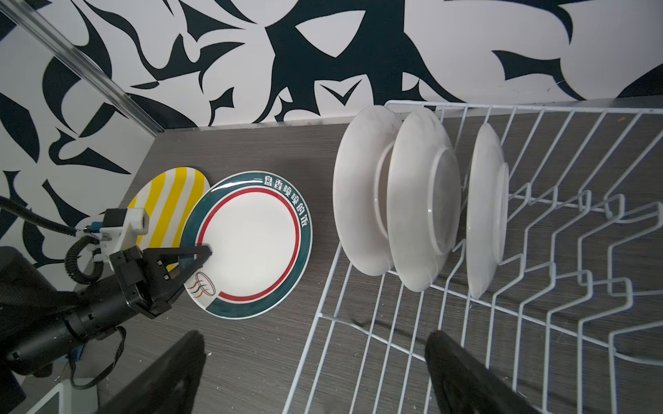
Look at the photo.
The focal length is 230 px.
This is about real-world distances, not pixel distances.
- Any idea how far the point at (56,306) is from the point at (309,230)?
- 28.4 centimetres
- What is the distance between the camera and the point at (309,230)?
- 32.6 centimetres
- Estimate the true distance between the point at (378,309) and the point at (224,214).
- 27.1 centimetres
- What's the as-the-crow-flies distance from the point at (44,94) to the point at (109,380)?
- 58.3 centimetres
